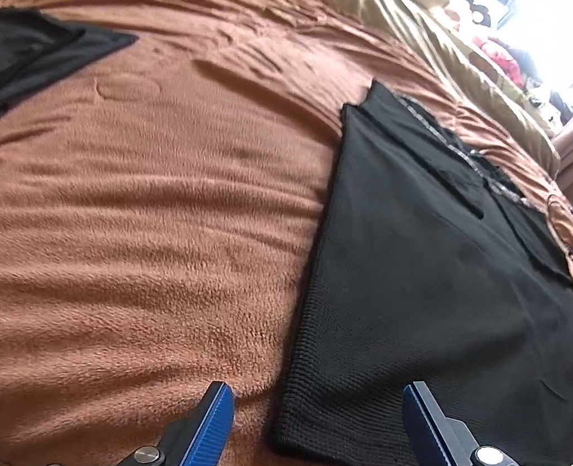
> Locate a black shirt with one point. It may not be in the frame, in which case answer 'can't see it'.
[435, 301]
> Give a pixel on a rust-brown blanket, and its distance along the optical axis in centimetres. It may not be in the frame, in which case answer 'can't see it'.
[118, 223], 16.6 centimetres
